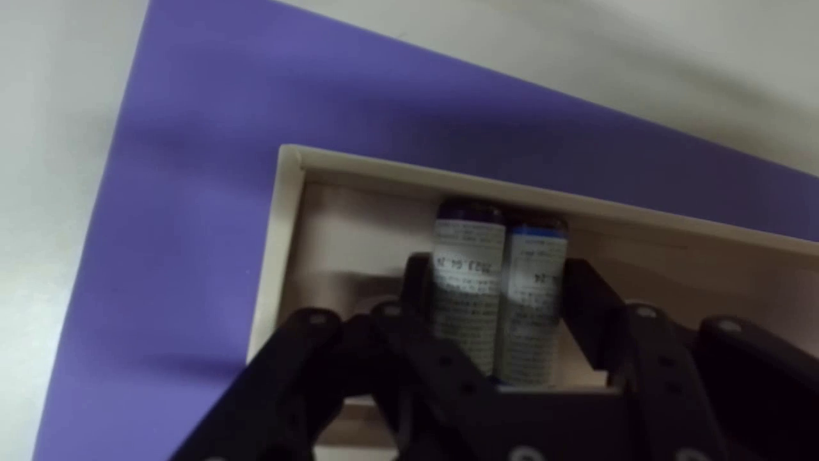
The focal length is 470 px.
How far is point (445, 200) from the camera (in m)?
0.16
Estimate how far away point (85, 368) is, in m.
0.15
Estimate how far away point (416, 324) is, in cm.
11.7
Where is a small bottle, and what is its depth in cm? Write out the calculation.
Position in the image: (470, 229)
Opposite edges: (433, 283), (500, 289)
Apparent span = √((500 − 433)² + (289 − 283)²) = 67 px
Physical span ≈ 2.2 cm
Depth = focal length × physical span ÷ apparent span = 470 × 2.2 ÷ 67 = 15.4 cm
